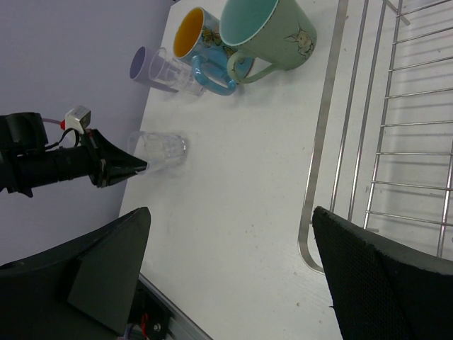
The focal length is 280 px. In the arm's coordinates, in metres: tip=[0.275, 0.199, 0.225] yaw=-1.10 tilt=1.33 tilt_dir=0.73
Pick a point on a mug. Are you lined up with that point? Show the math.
Mug: at (272, 31)
Spot straight below the gripper: (379, 237)
Gap right in the picture: about -0.043 m
Gap up in the picture: about 0.236 m
Picture right, in the arm's axes = (cos(yaw), sin(yaw)) = (cos(-1.10), sin(-1.10)) = (0.454, -0.891)
Picture up, in the arm's axes = (-sin(yaw), cos(yaw)) = (0.891, 0.454)
Move = gap right * picture right + gap up * picture up = -0.043 * (0.454, -0.891) + 0.236 * (0.891, 0.454) = (0.191, 0.145) m
New position = tip + move = (0.275, 0.199) + (0.191, 0.145) = (0.466, 0.344) m
Length of the move = sqrt(0.191^2 + 0.145^2) = 0.240 m
Lined up (within 0.02 m)? 0.240 >= 0.02, so no
